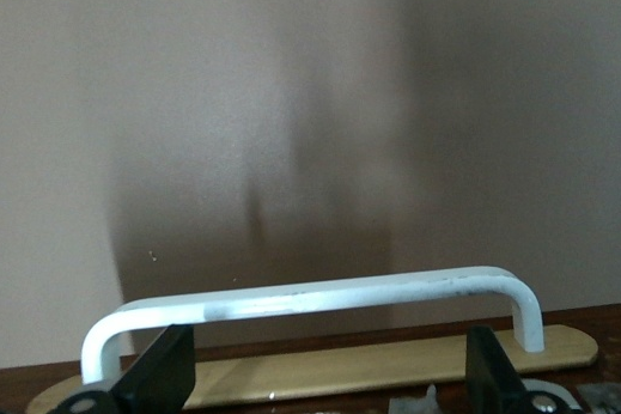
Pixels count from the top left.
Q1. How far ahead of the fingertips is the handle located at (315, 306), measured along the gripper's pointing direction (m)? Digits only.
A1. 0.007

